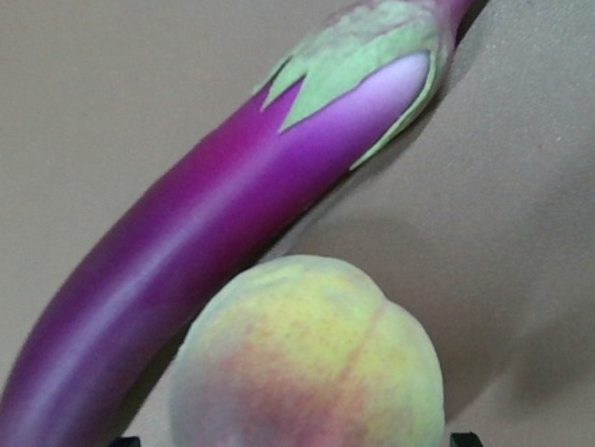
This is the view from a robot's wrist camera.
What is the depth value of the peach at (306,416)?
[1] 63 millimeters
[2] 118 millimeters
2
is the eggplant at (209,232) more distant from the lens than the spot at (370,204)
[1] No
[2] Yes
1
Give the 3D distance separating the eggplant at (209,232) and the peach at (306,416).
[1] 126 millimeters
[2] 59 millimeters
2
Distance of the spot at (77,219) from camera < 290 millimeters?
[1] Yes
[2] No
1
